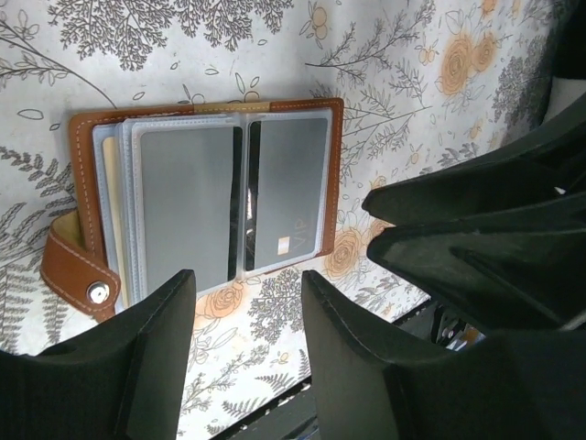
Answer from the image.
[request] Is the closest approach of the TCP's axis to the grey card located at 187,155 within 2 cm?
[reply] no
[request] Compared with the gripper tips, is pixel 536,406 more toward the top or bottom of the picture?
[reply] Pixel 536,406 is nearer the bottom of the picture than the gripper tips.
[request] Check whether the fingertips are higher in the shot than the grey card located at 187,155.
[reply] No.
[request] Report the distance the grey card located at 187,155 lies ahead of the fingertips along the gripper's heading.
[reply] I'd say 5.9 cm.
